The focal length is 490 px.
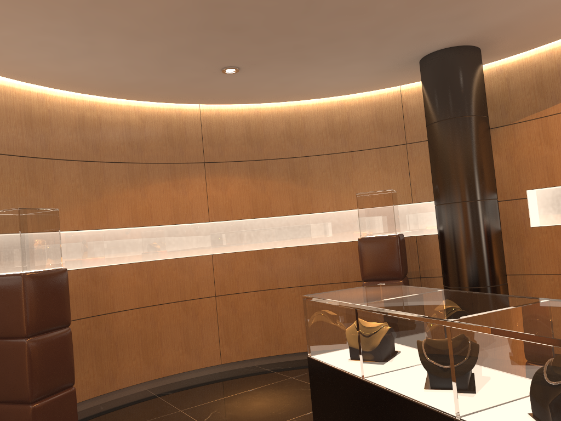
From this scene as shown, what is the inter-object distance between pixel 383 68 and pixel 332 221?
200 cm

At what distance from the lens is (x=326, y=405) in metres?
2.80

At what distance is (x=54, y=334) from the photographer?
388 cm

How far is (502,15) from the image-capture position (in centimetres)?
416

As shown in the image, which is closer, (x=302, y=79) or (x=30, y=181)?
(x=30, y=181)

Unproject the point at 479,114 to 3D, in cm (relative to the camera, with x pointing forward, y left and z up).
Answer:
(480, -197, 95)

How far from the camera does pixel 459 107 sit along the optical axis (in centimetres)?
478

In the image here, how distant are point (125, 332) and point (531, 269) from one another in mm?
4502

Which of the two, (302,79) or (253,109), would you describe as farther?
(253,109)

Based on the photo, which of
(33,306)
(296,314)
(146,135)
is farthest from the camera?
(296,314)

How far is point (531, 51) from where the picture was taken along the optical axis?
5209mm

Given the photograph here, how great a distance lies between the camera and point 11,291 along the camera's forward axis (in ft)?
12.0

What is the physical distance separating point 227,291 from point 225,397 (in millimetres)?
1395

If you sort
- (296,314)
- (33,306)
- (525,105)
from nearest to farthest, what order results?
(33,306) → (525,105) → (296,314)

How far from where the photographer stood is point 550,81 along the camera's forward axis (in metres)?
5.07

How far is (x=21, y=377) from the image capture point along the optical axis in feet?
11.9

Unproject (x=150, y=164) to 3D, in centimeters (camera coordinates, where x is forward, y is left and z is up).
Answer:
(575, 154, 54)

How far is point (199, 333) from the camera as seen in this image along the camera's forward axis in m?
5.87

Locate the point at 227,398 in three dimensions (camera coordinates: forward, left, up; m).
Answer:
(4.96, 0.55, -1.92)

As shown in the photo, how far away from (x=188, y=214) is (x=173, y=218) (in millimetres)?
186

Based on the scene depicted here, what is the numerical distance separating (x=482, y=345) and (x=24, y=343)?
329cm

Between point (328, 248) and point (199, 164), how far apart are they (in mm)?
1959

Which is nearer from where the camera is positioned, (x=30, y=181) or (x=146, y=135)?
(x=30, y=181)
